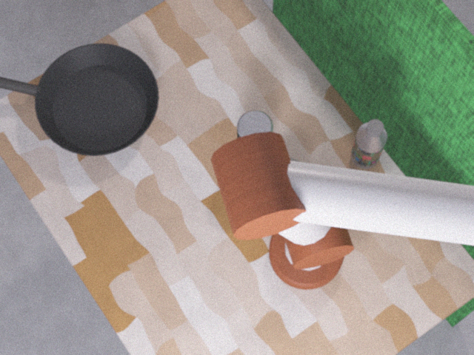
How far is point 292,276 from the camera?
161.5cm

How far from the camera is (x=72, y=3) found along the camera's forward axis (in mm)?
2778

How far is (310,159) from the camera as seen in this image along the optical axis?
173.0cm

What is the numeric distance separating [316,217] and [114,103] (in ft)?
2.268

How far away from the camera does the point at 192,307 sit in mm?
1631

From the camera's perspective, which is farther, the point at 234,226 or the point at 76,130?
the point at 76,130

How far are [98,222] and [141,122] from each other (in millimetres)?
218

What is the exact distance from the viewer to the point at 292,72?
179.4cm

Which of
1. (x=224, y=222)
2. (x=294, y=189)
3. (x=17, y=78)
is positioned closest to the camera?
(x=294, y=189)

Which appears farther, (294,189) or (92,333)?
(92,333)

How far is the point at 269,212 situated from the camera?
115.8cm

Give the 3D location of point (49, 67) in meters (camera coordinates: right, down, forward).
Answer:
(-0.366, -0.215, 1.748)

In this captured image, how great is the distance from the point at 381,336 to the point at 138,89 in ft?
2.201

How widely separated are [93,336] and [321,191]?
1.396 m

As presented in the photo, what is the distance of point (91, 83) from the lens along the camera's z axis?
178.1 centimetres

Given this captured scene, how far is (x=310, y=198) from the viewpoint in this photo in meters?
1.189

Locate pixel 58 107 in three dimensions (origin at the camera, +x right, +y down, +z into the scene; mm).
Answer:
(-351, -138, 1763)
